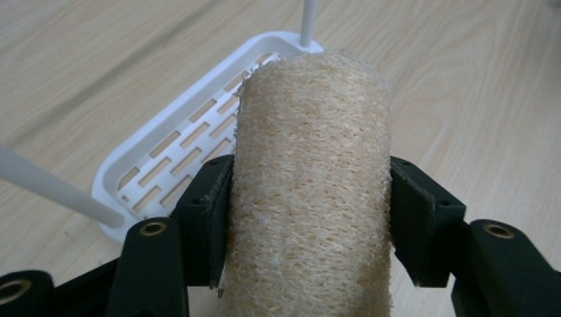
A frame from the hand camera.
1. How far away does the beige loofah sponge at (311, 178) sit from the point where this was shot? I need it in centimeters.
The camera is 7.0 centimeters from the beige loofah sponge at (311, 178).
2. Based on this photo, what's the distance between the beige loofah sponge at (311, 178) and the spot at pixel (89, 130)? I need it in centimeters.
Estimated: 16.7 centimeters.
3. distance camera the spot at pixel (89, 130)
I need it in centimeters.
I'd estimate 17.7 centimeters.
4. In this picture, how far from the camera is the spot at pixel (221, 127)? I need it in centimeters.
18.0 centimeters.
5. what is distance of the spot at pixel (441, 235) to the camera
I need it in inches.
Estimated at 2.7 inches.
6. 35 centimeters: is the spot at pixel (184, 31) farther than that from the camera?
Nope
